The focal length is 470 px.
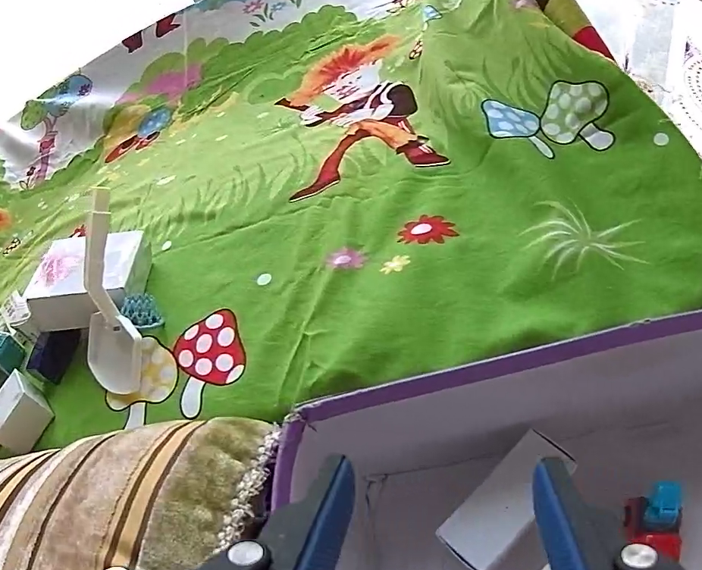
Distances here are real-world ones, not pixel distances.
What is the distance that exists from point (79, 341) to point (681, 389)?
0.430 meters

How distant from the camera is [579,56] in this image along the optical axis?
0.865 ft

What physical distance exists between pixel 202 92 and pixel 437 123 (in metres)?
0.362

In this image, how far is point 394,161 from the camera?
1.119 feet

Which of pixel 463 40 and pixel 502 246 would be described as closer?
pixel 502 246

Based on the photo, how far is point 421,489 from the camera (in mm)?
272

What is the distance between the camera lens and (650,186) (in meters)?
0.232

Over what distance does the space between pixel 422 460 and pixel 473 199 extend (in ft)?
0.545

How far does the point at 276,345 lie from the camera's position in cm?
25.4

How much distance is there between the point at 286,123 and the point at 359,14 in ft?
0.651

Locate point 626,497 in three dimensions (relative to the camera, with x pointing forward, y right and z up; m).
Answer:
(0.224, 0.163, -0.127)

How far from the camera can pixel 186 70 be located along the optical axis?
58.4cm

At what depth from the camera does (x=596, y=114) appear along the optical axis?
0.266 metres

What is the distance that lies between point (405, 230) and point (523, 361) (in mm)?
120

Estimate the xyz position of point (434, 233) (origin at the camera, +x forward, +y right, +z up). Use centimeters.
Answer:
(27.0, 4.8, 3.1)

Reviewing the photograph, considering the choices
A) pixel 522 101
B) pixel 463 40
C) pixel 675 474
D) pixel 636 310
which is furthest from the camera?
pixel 463 40

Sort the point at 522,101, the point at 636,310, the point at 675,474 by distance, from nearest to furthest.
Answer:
the point at 636,310 → the point at 675,474 → the point at 522,101

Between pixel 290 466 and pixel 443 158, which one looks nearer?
pixel 290 466

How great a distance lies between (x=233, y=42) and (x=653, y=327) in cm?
61.2

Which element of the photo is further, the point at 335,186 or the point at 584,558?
the point at 335,186

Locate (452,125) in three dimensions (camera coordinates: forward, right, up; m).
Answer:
(0.331, 0.071, 0.121)

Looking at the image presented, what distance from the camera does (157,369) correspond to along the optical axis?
0.275 m

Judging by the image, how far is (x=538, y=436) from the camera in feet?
0.769
